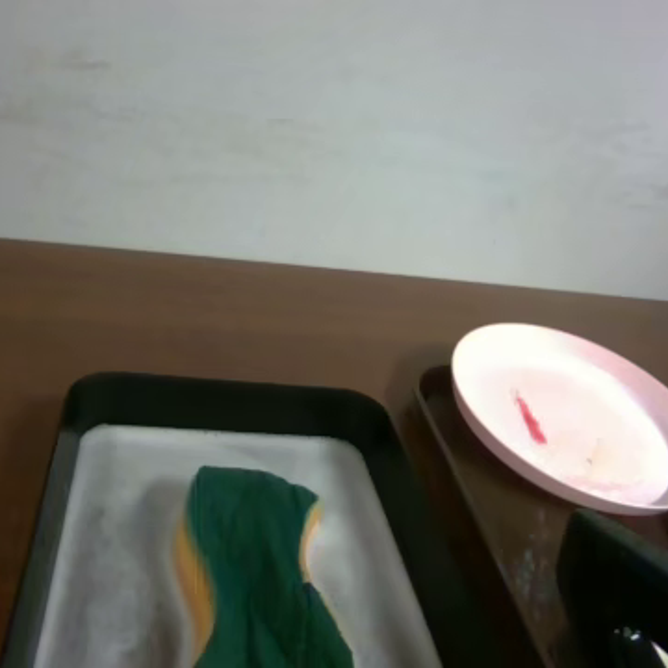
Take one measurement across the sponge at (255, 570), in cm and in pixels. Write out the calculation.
Actual size: about 5.4 cm
Edges: (181, 586), (303, 561)
Size in pixels = sqrt((303 - 181)^2 + (586 - 561)^2) = 125 px
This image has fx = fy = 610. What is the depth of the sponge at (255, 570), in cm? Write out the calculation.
Distance from the camera = focal length * actual size / size in pixels = 610 * 5.4 / 125 = 26.4 cm
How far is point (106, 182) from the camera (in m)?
0.58
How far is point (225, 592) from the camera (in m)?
0.25
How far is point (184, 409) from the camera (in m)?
0.37
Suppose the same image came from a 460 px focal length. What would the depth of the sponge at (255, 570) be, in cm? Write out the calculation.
Distance from the camera = focal length * actual size / size in pixels = 460 * 5.4 / 125 = 19.9 cm
